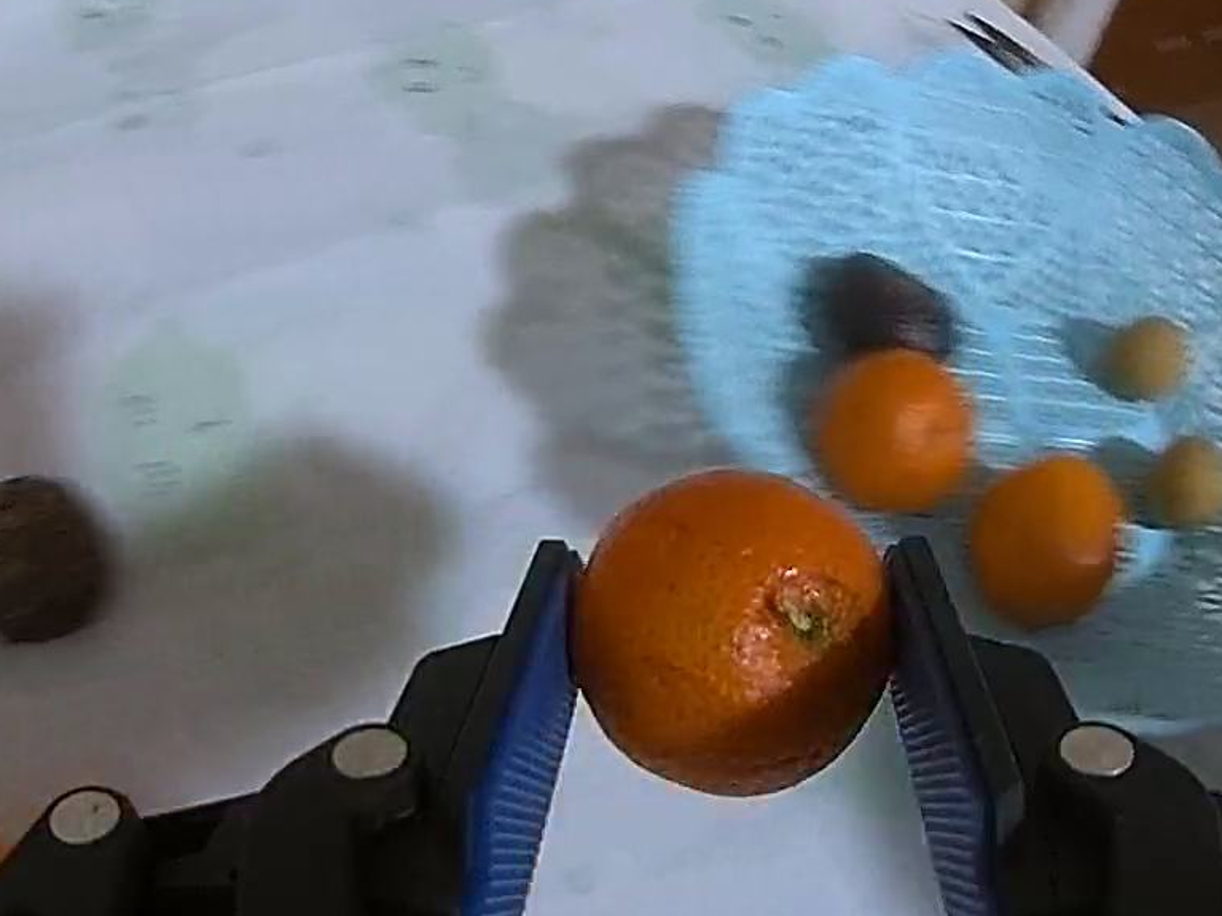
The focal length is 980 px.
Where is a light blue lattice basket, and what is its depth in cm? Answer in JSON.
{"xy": [1057, 217], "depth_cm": 31.3}
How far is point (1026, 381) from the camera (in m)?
0.28
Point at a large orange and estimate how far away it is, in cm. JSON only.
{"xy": [728, 612], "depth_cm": 9.7}
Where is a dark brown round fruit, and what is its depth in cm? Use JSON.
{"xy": [39, 569], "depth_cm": 16.9}
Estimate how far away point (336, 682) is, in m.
0.19
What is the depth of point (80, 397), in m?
0.22
